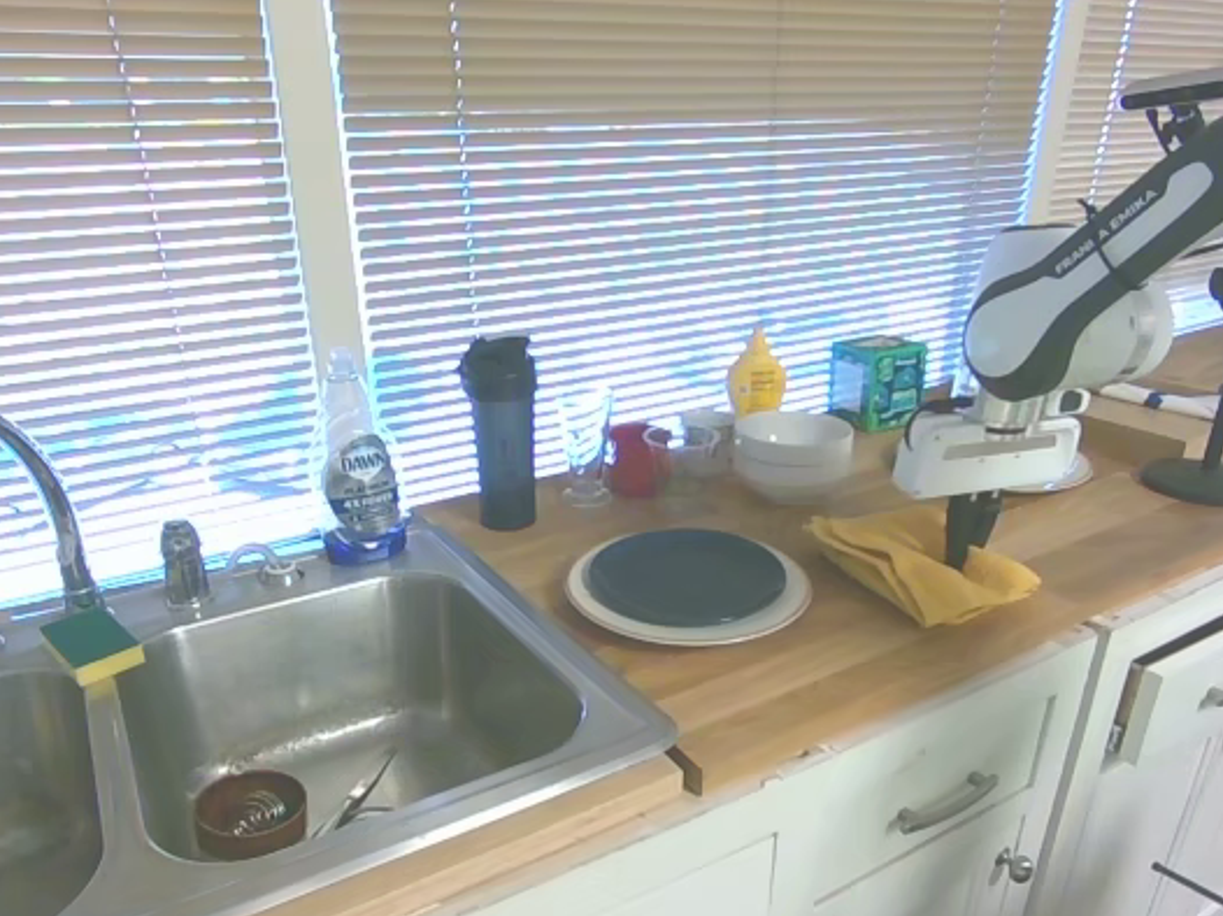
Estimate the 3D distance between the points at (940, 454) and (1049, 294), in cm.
21.0
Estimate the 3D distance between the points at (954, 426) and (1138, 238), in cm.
25.4
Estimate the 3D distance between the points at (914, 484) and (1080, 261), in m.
0.261
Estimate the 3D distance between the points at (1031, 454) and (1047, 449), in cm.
2.0
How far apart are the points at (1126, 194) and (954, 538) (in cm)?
39.4
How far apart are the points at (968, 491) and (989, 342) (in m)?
0.221
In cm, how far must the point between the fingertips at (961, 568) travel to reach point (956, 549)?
2.8
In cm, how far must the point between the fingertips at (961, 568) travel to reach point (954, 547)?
2.9
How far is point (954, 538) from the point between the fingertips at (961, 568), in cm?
4.0
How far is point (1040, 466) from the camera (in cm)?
93.9
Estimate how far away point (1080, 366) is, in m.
0.744
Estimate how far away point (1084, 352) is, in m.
0.735
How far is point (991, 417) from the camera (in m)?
0.879
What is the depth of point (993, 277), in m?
0.843
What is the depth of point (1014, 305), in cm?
73.4
